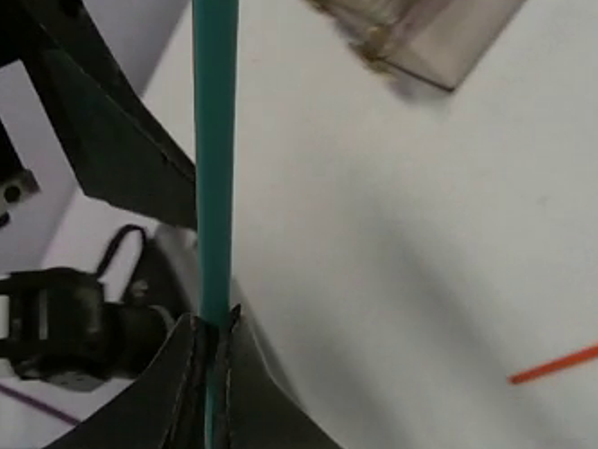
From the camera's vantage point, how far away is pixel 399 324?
1.392ft

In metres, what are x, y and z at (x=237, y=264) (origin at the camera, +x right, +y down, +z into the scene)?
(-0.050, 0.032, 0.562)

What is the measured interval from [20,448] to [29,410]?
0.05 metres

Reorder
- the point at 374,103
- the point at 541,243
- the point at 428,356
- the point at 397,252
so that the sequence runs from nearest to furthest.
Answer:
the point at 541,243 < the point at 428,356 < the point at 397,252 < the point at 374,103

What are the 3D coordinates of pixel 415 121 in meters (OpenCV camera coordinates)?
(0.072, -0.064, 0.447)

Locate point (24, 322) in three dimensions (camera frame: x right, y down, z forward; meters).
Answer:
(-0.194, 0.069, 0.482)

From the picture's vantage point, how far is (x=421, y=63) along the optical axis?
0.44 metres

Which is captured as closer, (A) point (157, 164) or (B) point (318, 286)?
(A) point (157, 164)

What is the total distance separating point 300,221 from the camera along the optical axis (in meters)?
0.51

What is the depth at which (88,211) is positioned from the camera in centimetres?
78.2

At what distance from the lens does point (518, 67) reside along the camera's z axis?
39.8 centimetres

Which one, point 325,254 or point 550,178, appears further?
point 325,254

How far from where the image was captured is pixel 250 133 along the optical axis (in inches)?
22.88

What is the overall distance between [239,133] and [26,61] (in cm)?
37.5

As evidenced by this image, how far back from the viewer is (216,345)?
0.397 ft

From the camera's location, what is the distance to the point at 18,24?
213 mm

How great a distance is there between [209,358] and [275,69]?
0.48 meters

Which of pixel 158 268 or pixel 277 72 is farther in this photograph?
pixel 158 268

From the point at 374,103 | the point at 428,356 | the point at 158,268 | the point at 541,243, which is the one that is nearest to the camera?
the point at 541,243

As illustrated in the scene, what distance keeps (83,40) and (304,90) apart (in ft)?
1.12

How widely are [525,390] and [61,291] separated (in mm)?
319

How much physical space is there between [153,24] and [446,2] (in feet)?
1.27

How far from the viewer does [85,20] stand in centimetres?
21.2
